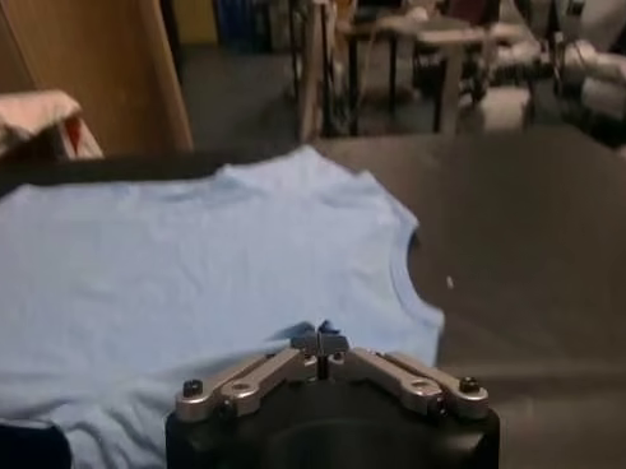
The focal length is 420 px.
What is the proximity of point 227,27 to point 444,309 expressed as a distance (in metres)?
6.270

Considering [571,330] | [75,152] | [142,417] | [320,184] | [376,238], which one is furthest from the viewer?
[75,152]

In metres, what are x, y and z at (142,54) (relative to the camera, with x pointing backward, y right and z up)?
(-1.942, -0.804, 0.847)

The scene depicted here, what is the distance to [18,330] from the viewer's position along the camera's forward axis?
36.7 cm

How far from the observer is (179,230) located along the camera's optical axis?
1.683 feet

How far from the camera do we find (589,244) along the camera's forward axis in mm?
444

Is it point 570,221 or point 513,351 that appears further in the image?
point 570,221

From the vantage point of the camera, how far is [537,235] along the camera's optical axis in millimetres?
466

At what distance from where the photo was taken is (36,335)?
0.359 metres

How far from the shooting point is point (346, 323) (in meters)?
0.354

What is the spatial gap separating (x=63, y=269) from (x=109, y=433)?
25.2cm

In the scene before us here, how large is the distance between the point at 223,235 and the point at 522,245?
331 mm

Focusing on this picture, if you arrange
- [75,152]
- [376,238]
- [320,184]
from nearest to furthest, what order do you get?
1. [376,238]
2. [320,184]
3. [75,152]

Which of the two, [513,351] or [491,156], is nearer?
[513,351]

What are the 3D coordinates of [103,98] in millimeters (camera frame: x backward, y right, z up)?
(-1903, -969, 628)

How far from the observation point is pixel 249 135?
11.029ft

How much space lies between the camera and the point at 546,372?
0.301 m

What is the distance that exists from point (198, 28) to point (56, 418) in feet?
20.925

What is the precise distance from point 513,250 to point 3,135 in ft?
3.769

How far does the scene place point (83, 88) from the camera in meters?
1.838

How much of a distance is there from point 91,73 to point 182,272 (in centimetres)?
181.0

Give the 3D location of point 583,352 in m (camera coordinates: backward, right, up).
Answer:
(-0.316, 0.201, -0.088)

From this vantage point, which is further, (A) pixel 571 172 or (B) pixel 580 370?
(A) pixel 571 172
